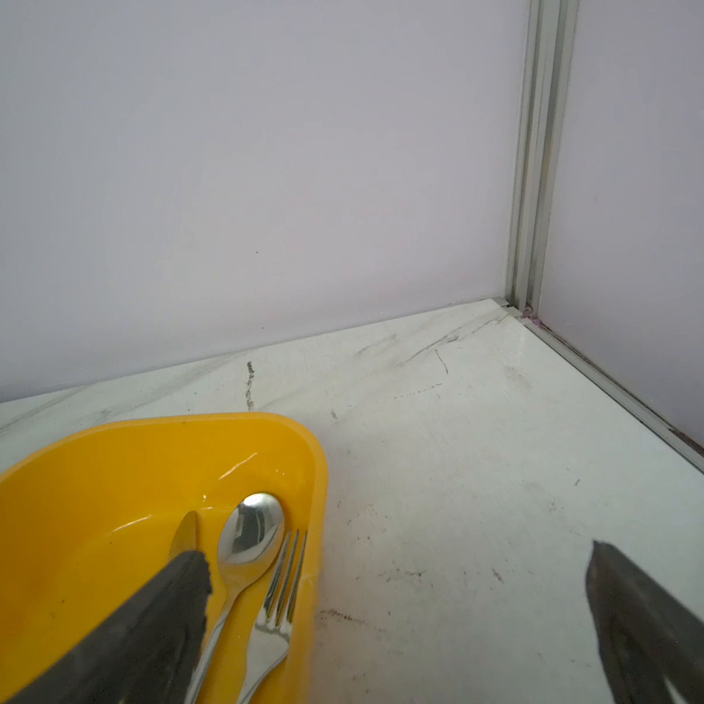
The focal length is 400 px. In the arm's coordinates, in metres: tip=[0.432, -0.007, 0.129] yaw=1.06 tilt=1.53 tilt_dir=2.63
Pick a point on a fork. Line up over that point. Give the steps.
Fork: pixel (270, 636)
Going straight down, the gripper lands: below the picture
Error right in the picture ≈ -0.061 m
Error up in the picture ≈ 0.039 m
Picture right, in the arm's axes = (cos(yaw), sin(yaw)) = (cos(1.06), sin(1.06)) = (0.489, 0.872)
Picture up, in the arm's axes = (-sin(yaw), cos(yaw)) = (-0.872, 0.489)
Move = error right * picture right + error up * picture up = -0.061 * (0.489, 0.872) + 0.039 * (-0.872, 0.489) = (-0.064, -0.034) m
New position = tip + move = (0.432, -0.007) + (-0.064, -0.034) = (0.368, -0.041) m
Length of the move = sqrt((-0.064)^2 + (-0.034)^2) = 0.072 m
Lined up already (within 0.02 m)? 0.072 >= 0.02, so no
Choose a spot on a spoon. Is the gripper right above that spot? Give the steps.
Spoon: pixel (251, 538)
Going straight down, the gripper lands: below the picture
Error right in the picture ≈ -0.078 m
Error up in the picture ≈ 0.078 m
Picture right, in the arm's axes = (cos(yaw), sin(yaw)) = (cos(1.06), sin(1.06)) = (0.489, 0.872)
Picture up, in the arm's axes = (-sin(yaw), cos(yaw)) = (-0.872, 0.489)
Move = error right * picture right + error up * picture up = -0.078 * (0.489, 0.872) + 0.078 * (-0.872, 0.489) = (-0.106, -0.030) m
New position = tip + move = (0.432, -0.007) + (-0.106, -0.030) = (0.326, -0.037) m
Length of the move = sqrt((-0.106)^2 + (-0.030)^2) = 0.110 m
Lined up (within 0.02 m)? 0.110 >= 0.02, so no
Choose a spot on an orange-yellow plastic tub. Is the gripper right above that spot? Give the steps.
Orange-yellow plastic tub: pixel (59, 538)
Going straight down, the gripper lands: below the picture
Error right in the picture ≈ -0.174 m
Error up in the picture ≈ 0.076 m
Picture right, in the arm's axes = (cos(yaw), sin(yaw)) = (cos(1.06), sin(1.06)) = (0.489, 0.872)
Picture up, in the arm's axes = (-sin(yaw), cos(yaw)) = (-0.872, 0.489)
Move = error right * picture right + error up * picture up = -0.174 * (0.489, 0.872) + 0.076 * (-0.872, 0.489) = (-0.151, -0.115) m
New position = tip + move = (0.432, -0.007) + (-0.151, -0.115) = (0.281, -0.122) m
Length of the move = sqrt((-0.151)^2 + (-0.115)^2) = 0.190 m
Lined up (within 0.02 m)? 0.190 >= 0.02, so no
